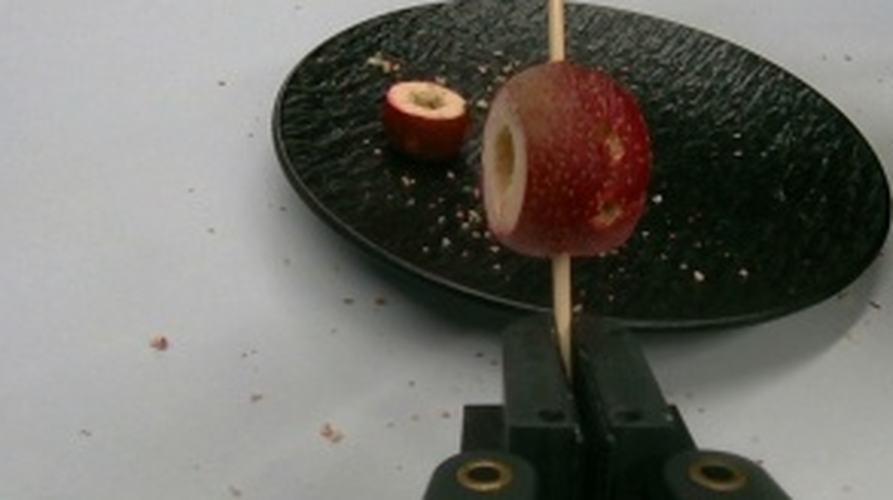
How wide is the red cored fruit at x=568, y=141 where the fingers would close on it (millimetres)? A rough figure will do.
~23 mm
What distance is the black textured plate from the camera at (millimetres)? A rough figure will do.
~210 mm
